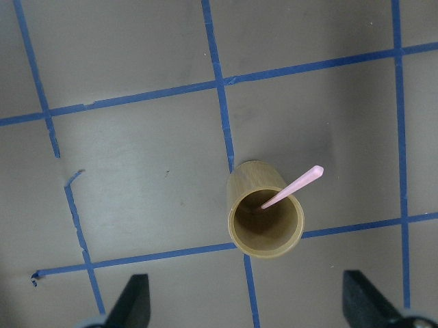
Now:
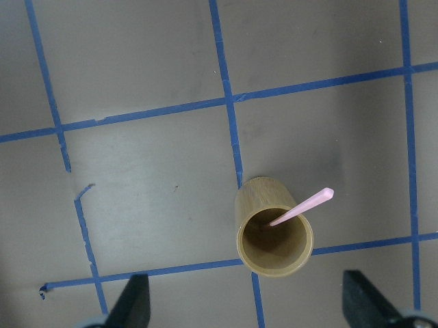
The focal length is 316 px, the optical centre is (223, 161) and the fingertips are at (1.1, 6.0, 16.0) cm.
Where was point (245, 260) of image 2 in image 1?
[237, 241]
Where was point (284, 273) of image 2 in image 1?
[275, 254]
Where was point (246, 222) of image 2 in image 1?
[237, 204]
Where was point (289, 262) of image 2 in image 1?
[280, 243]
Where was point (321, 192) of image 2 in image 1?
[311, 170]
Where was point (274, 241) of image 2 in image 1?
[265, 224]
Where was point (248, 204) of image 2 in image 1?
[240, 187]
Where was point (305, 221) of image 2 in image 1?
[296, 202]
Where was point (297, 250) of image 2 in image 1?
[288, 232]
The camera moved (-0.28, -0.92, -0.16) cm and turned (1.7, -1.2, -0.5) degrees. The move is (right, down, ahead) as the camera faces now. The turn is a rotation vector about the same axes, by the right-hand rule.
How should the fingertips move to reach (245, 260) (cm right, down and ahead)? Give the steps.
In image 1: (237, 241)
Lens distortion: small
Without the rotation = (237, 241) rotated by (-1.7, 1.2, 0.5) degrees = (243, 251)
Shift in y = 251 - 260 = -9 px, too small to triangulate
Depth ~ 34.1 cm
Right of the camera = (x - centre x) * depth / focal length = (245 - 223) * 34.1 / 316 = 2.4 cm
Down from the camera = (y - centre y) * depth / focal length = (260 - 161) * 34.1 / 316 = 10.7 cm
From the fingertips = (right, down, depth) - fingertips = (2.4, 10.7, 34.1) - (1.1, 6.0, 16.0) = (1.3, 4.7, 18.1) cm
Is that point where the fingertips would close? no
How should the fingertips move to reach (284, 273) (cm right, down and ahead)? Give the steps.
In image 1: (275, 254)
Lens distortion: small
Without the rotation = (275, 254) rotated by (-1.7, 1.2, 0.5) degrees = (281, 265)
Shift in y = 265 - 273 = -8 px, too small to triangulate
Depth ~ 34.1 cm
Right of the camera = (x - centre x) * depth / focal length = (284 - 223) * 34.1 / 316 = 6.6 cm
Down from the camera = (y - centre y) * depth / focal length = (273 - 161) * 34.1 / 316 = 12.1 cm
From the fingertips = (right, down, depth) - fingertips = (6.6, 12.1, 34.1) - (1.1, 6.0, 16.0) = (5.5, 6.1, 18.1) cm
Is that point where the fingertips would close? no
